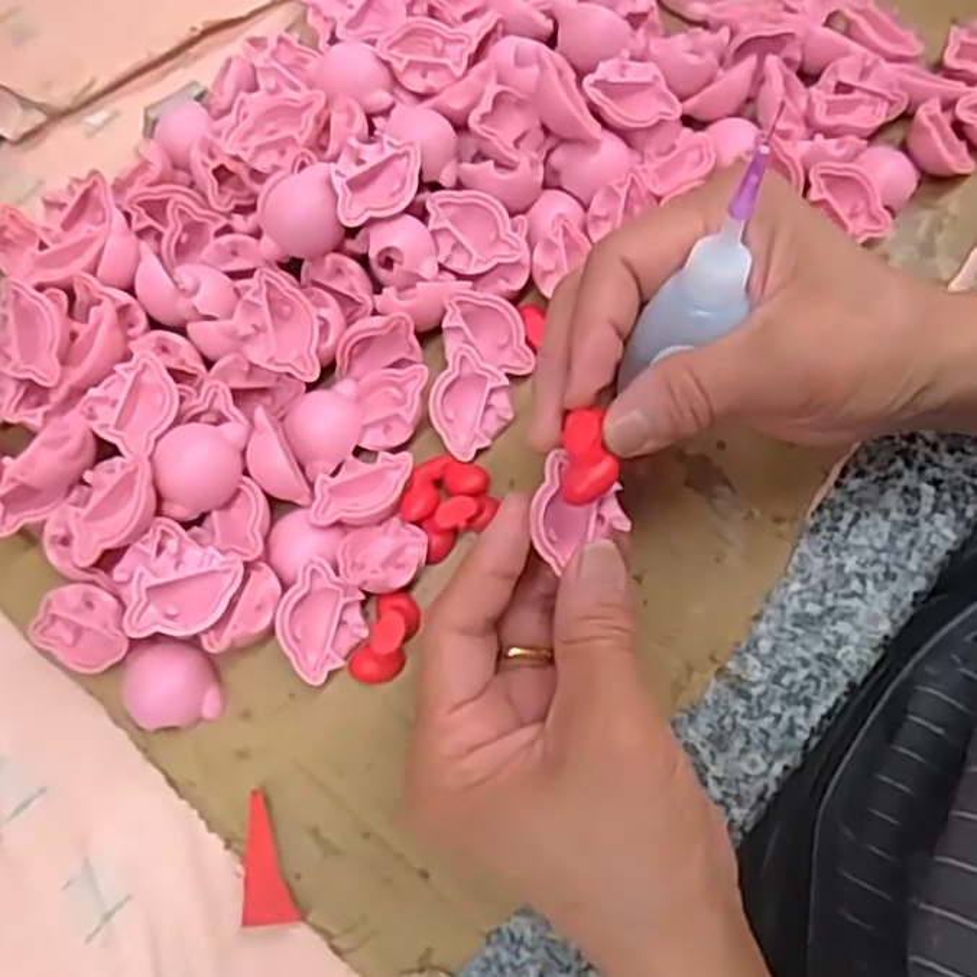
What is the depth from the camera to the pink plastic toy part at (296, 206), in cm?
32.0
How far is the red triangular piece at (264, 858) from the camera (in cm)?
27.7
